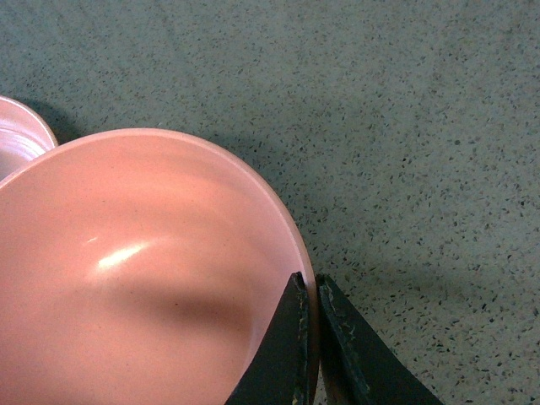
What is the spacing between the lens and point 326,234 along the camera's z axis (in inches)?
7.21

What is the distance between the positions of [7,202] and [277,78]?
172 millimetres

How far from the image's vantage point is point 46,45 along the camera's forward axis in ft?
0.93

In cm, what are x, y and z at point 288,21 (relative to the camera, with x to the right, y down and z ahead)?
(1.4, -13.8, 24.9)

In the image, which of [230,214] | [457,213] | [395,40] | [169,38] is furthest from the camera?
[169,38]

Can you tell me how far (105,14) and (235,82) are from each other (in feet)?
0.50

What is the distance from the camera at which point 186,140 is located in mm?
110

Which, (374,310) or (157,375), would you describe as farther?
(374,310)

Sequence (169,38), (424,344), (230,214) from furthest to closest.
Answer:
(169,38), (424,344), (230,214)

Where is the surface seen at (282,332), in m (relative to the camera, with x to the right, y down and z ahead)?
(0.003, 0.028, 0.073)

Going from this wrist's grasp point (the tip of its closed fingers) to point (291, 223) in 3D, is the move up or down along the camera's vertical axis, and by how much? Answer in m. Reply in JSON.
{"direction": "up", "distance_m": 0.018}

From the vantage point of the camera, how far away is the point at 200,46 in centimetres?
25.5

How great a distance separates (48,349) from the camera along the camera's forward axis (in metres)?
0.13

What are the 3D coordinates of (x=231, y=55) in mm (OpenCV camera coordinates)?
(-29, -111, 246)

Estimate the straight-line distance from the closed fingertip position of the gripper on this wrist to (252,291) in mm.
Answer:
40

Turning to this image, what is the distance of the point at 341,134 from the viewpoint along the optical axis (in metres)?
0.21

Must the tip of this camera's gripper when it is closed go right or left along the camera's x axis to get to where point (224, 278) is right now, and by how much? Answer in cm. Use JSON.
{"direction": "left", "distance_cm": 2.7}

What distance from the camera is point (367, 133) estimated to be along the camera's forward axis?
8.00 inches

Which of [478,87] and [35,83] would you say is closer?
[478,87]

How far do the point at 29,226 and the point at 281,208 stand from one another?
0.10 metres

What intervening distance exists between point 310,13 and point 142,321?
23.7 cm

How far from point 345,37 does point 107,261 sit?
0.21 m

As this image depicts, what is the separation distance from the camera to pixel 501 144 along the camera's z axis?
0.19 meters

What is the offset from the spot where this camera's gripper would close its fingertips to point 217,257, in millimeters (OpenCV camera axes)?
(-30, -1, 42)

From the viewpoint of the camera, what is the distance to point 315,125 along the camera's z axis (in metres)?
0.21

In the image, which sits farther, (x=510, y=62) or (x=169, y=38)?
(x=169, y=38)

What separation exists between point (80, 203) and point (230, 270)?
2.60 inches
